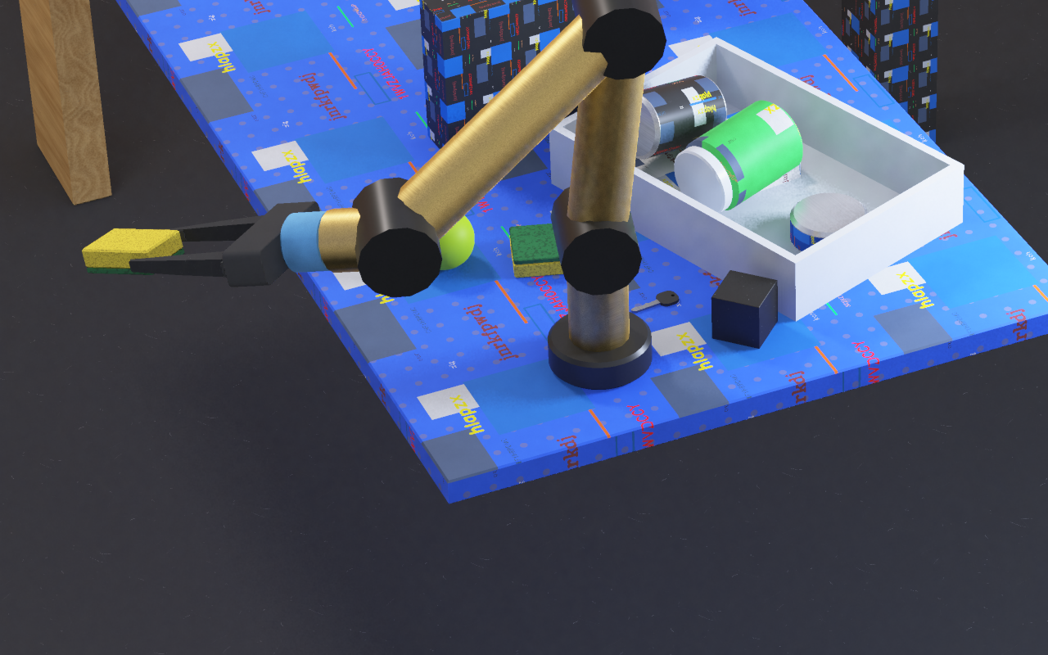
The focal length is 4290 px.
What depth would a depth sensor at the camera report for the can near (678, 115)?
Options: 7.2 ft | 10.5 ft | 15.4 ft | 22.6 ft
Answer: 15.4 ft
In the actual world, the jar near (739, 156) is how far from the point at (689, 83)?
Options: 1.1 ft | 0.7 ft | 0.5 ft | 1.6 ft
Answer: 0.5 ft
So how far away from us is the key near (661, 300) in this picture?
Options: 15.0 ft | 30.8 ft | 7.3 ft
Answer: 15.0 ft
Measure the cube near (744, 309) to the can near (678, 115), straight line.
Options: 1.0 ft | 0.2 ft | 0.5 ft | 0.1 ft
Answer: 1.0 ft
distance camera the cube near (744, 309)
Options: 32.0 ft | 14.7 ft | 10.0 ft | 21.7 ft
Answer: 14.7 ft
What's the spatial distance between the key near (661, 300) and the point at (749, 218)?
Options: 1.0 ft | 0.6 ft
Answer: 0.6 ft
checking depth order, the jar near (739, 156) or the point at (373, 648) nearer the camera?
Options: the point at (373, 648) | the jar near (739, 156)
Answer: the jar near (739, 156)
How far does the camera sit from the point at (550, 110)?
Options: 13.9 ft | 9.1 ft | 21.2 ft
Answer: 13.9 ft
